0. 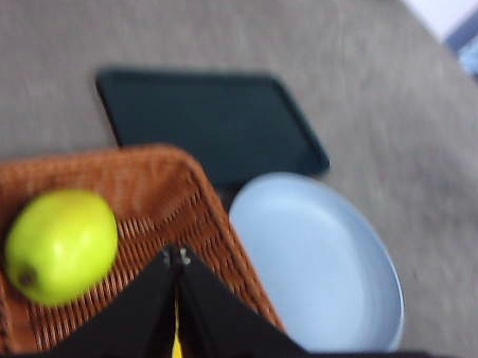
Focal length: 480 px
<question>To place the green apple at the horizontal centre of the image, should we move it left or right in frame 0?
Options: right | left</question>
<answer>right</answer>
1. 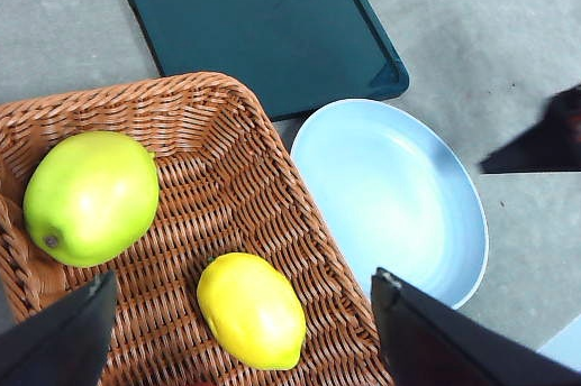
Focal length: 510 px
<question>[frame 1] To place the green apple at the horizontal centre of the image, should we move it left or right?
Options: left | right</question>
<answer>right</answer>
